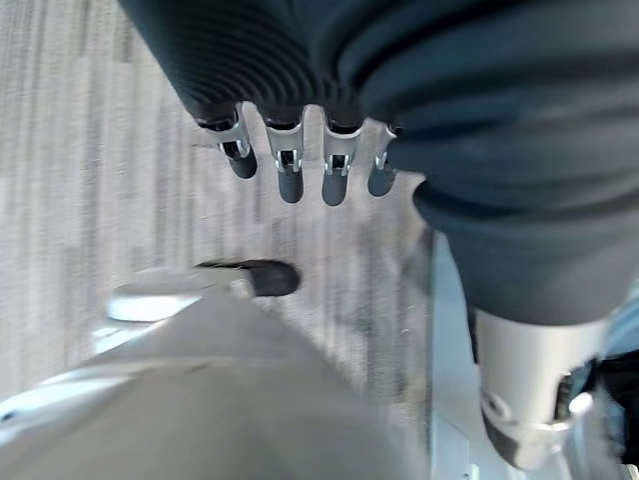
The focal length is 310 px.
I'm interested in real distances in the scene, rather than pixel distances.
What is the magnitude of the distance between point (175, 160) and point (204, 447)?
523 mm

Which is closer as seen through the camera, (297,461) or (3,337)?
(297,461)

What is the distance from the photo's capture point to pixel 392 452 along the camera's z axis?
0.321 feet

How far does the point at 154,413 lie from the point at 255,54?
0.358 ft

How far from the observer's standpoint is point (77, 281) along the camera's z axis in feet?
1.638

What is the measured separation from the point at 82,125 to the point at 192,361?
0.559 metres

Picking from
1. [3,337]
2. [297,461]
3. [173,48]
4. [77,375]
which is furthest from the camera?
[3,337]

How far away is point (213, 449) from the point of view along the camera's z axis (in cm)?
9.1

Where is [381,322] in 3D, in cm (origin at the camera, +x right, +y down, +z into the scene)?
(10.2, 11.6, 56.6)

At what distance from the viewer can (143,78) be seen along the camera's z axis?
20.10 inches

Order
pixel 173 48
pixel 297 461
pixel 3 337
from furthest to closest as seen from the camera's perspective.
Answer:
pixel 3 337 > pixel 297 461 > pixel 173 48

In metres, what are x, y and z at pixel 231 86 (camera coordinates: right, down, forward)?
(-0.023, -0.041, 0.075)

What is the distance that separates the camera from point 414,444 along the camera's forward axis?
0.571 metres

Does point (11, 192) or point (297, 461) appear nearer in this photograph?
point (297, 461)

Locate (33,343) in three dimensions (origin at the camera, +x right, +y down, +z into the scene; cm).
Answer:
(-45.4, 13.2, 48.3)

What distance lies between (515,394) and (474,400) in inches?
17.73

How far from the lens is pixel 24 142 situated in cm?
48.7

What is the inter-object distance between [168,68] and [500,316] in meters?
0.091

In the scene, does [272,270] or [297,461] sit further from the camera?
[272,270]

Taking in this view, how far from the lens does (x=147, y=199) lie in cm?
51.3

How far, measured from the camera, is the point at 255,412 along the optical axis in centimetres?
10.4

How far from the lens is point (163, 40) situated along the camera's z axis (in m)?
0.061

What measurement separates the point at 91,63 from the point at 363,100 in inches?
25.47
